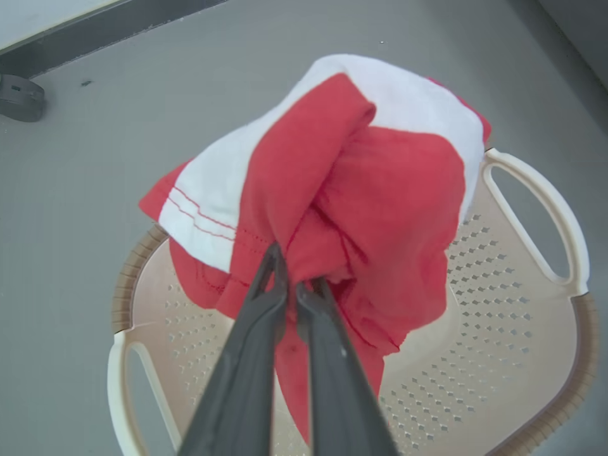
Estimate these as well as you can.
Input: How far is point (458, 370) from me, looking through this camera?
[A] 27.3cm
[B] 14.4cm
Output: A
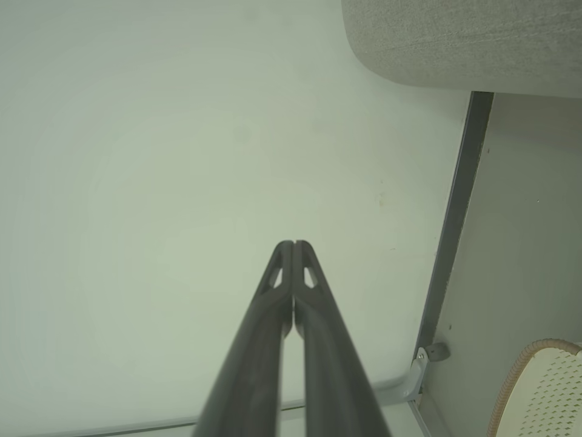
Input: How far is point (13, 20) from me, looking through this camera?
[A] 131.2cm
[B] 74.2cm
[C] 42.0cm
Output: C
